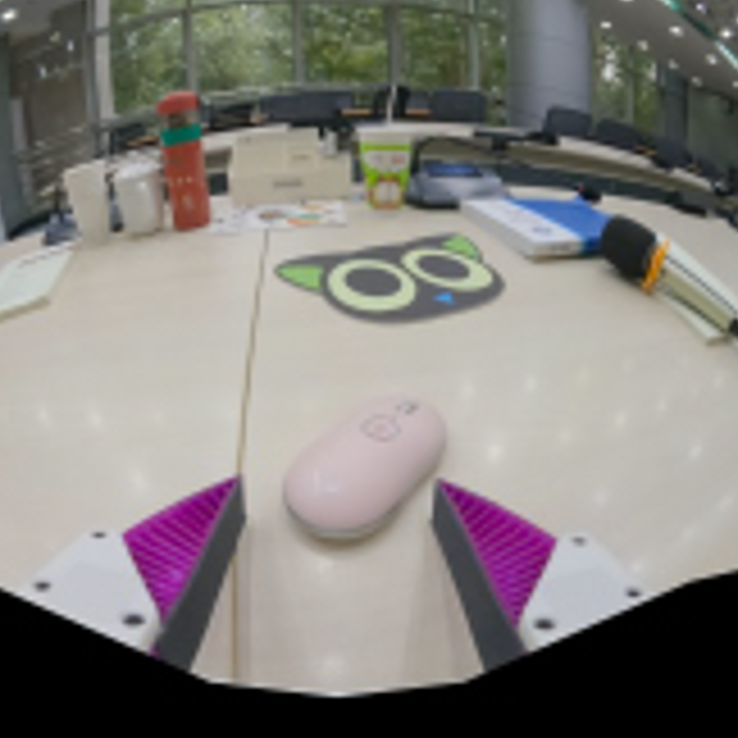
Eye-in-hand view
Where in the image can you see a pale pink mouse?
column 366, row 466
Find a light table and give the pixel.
column 102, row 375
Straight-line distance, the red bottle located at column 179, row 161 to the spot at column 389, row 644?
about 615 mm
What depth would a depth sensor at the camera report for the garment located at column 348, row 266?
garment not visible
